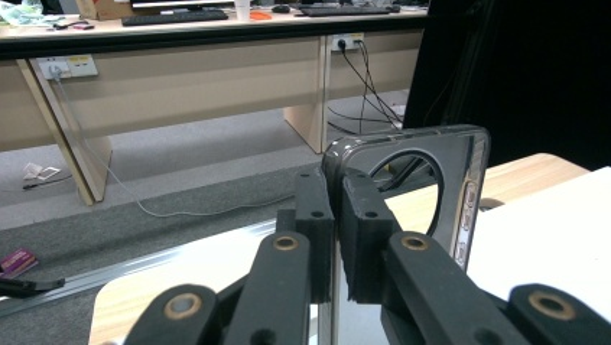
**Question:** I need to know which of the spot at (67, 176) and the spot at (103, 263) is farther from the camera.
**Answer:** The spot at (67, 176).

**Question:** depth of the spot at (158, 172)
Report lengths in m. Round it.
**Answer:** About 1.8 m from the camera.

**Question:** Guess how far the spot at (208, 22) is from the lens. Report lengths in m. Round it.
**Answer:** I'd say 1.3 m.

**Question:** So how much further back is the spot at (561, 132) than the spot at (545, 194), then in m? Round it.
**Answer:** The spot at (561, 132) sits 0.6 m further back.

